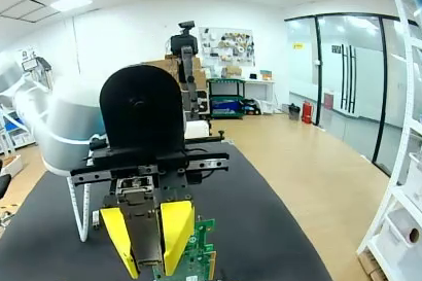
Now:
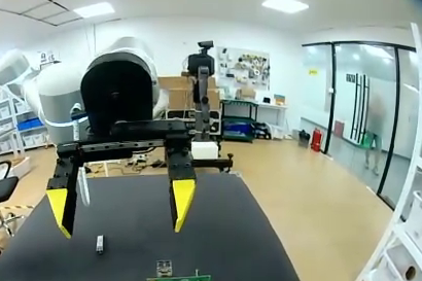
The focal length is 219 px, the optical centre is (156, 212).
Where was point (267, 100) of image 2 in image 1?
[253, 76]
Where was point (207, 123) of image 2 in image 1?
[195, 102]
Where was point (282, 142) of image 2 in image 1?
[272, 117]
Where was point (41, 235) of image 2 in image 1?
[34, 222]
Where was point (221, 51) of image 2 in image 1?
[203, 32]
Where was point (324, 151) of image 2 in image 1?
[316, 123]
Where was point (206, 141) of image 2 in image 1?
[196, 120]
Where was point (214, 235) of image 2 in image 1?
[213, 198]
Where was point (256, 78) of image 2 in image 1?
[241, 55]
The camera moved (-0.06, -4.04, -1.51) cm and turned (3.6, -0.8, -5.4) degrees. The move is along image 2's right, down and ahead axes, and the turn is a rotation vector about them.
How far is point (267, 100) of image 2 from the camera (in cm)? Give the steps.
Same point in image 1: (253, 76)
Lens distortion: too large to triangulate
Estimated depth ≈ 351.0 cm
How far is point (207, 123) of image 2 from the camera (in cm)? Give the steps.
Same point in image 1: (195, 102)
Lens distortion: too large to triangulate
Estimated depth ≈ 231.6 cm
